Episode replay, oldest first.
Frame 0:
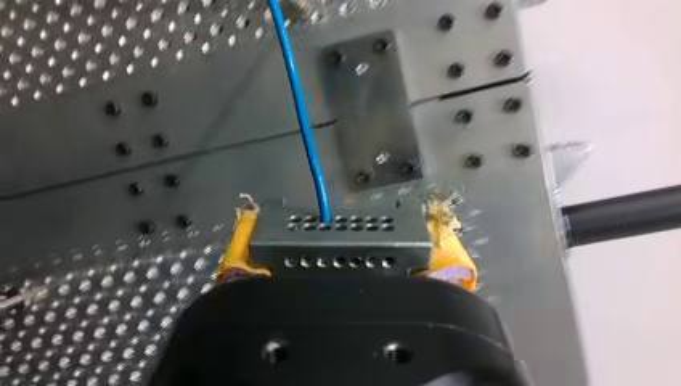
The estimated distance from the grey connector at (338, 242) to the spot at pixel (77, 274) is fourteen inches.
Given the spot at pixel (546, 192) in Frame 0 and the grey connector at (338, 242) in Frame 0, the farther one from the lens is the spot at pixel (546, 192) in Frame 0.
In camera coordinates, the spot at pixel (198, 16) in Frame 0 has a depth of thirteen inches.
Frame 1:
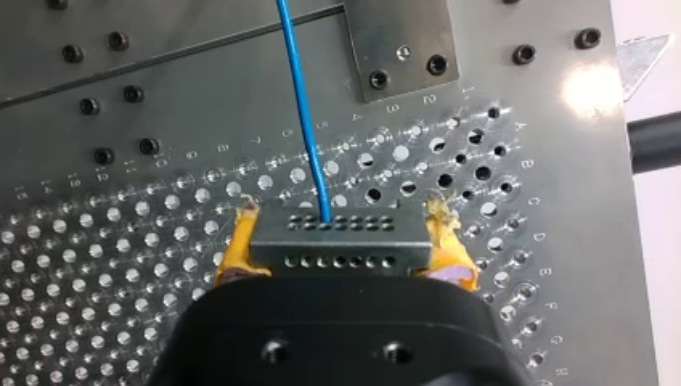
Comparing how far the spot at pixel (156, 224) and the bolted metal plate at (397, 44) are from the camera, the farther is the spot at pixel (156, 224).
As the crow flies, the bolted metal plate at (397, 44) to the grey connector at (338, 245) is seven inches.
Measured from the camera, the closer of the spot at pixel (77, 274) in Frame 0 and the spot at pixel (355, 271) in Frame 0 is the spot at pixel (355, 271) in Frame 0.
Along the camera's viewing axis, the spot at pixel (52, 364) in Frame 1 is thirteen inches out.
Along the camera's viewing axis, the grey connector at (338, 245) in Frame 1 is four inches out.
